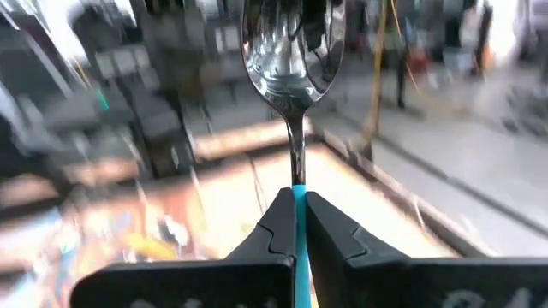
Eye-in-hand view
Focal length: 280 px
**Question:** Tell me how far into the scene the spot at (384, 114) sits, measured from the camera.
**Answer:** about 315.5 cm

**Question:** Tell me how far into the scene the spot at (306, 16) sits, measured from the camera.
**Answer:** about 10.0 cm

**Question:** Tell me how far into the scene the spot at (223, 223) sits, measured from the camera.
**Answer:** about 47.1 cm

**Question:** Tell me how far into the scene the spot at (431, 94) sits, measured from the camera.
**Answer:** about 358.4 cm

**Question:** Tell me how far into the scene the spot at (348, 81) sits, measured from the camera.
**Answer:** about 369.5 cm

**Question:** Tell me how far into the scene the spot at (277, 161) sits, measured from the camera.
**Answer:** about 65.0 cm

